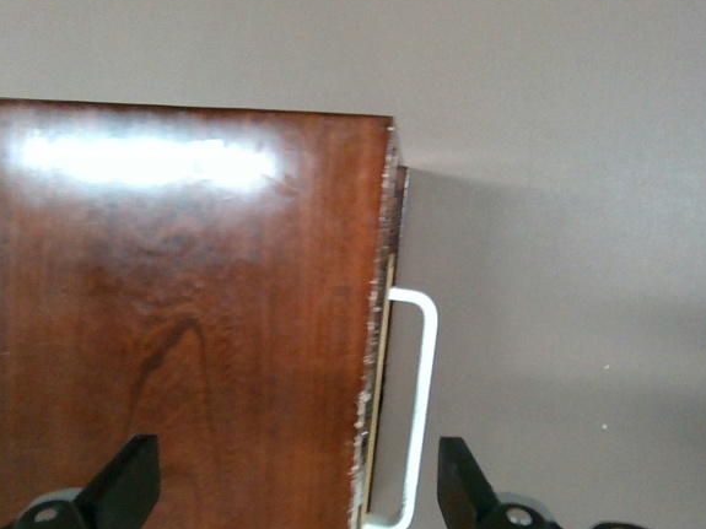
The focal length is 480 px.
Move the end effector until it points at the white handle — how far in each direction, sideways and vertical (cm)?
right by 5.1 centimetres, down by 11.2 centimetres
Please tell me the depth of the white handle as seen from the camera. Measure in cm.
approximately 31.0 centimetres
